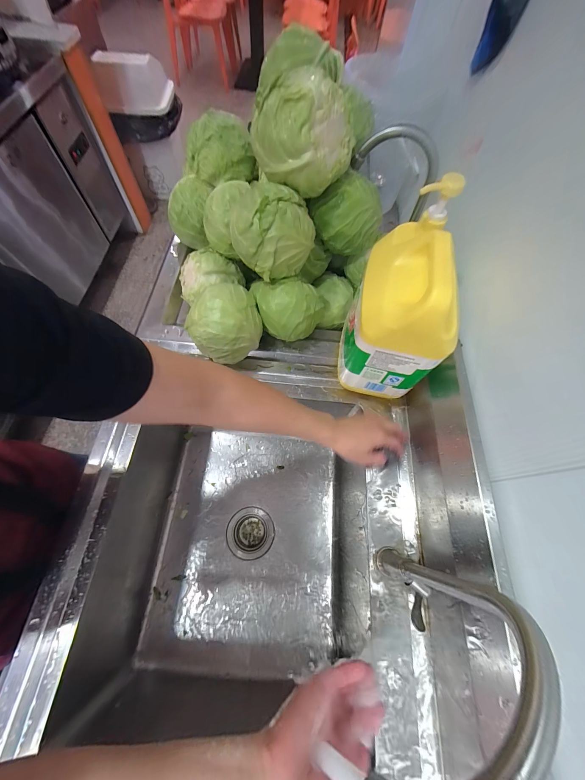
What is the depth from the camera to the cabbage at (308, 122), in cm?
40.6
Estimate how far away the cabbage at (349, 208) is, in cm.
51.2
